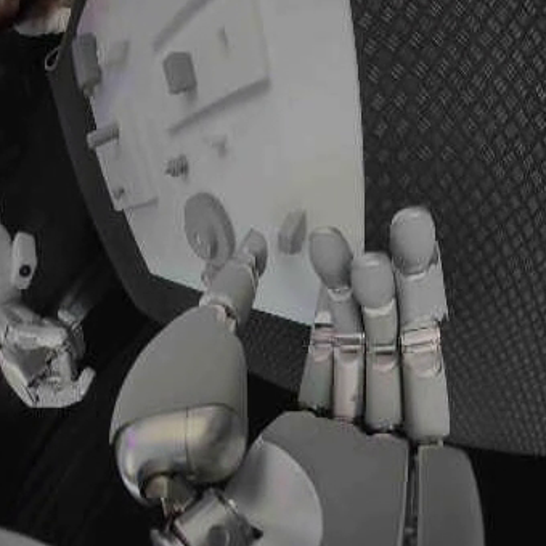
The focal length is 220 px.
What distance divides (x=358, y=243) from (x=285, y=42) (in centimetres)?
11.3

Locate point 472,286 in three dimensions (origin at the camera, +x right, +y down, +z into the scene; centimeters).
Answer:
(12.3, 0.5, 10.0)

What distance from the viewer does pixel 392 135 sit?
0.318 ft

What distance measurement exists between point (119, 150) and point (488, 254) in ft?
1.200

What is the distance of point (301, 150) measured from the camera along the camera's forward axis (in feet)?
0.432

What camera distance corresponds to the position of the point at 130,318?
49.23 inches

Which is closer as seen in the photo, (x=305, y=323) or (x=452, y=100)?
(x=452, y=100)

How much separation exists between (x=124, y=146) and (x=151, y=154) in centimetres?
5.0

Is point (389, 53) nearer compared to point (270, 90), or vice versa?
point (389, 53)

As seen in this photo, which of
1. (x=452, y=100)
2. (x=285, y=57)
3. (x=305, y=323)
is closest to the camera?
(x=452, y=100)

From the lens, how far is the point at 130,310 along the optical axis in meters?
1.251

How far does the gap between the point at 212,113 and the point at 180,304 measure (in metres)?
0.310

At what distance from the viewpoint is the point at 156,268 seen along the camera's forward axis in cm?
37.5

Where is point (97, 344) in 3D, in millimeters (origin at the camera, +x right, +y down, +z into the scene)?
(-1076, 326, 1069)

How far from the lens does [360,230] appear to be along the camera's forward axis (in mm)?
137

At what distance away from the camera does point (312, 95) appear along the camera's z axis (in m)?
0.111

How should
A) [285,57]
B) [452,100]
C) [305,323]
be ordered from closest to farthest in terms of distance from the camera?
[452,100] < [285,57] < [305,323]

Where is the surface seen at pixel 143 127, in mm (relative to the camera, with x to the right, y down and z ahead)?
(-142, -127, 199)

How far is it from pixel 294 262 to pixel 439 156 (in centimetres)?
12.2

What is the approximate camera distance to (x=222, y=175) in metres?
0.176

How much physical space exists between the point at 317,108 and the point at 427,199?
76 mm

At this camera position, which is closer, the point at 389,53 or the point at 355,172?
the point at 389,53

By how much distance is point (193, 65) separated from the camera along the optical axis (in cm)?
12.9
